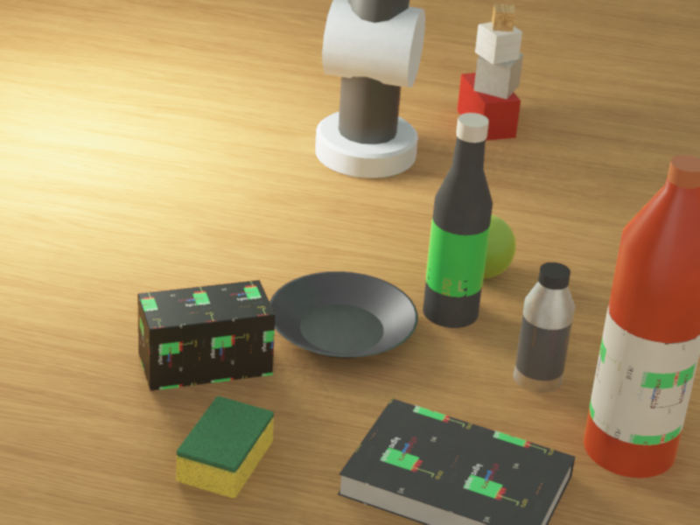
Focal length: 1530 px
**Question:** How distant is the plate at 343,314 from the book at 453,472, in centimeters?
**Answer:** Roughly 29cm.

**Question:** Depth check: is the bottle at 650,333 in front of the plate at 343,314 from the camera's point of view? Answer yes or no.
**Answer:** Yes.

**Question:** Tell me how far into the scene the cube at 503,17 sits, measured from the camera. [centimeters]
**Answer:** Roughly 191cm.

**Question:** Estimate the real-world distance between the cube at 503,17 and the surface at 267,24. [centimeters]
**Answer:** Roughly 45cm.

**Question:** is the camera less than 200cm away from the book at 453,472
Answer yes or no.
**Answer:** Yes.

